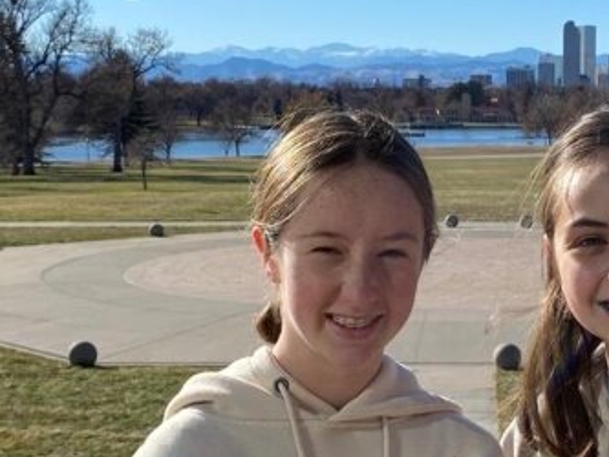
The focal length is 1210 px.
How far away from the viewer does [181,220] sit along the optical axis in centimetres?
3440

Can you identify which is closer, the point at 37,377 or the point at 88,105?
the point at 37,377

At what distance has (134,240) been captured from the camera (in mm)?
28240

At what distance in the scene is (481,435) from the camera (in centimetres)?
228

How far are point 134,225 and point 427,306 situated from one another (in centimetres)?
1554

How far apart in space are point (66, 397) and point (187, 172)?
178ft

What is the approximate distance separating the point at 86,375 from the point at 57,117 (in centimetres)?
7012

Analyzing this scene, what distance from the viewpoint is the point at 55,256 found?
81.7 feet

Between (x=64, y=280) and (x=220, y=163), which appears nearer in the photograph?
(x=64, y=280)

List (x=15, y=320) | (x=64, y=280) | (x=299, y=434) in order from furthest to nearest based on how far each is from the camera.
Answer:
(x=64, y=280) → (x=15, y=320) → (x=299, y=434)

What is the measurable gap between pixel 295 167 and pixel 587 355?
74cm

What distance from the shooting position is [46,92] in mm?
77080

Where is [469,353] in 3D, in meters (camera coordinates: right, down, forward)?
(1.96, 1.49, 14.28)

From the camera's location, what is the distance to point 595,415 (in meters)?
2.32

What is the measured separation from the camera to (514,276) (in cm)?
2060

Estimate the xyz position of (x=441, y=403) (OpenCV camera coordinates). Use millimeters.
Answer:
(264, 338, 2313)

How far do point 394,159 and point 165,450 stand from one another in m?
0.68

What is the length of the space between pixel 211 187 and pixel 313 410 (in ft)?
164

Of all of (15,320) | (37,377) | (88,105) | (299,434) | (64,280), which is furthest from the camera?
(88,105)

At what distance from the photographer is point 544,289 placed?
2.66 meters

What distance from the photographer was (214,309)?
17.8m

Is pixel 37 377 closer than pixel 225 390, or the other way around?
pixel 225 390

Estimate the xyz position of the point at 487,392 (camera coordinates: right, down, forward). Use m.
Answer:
(1.88, 1.69, 12.28)
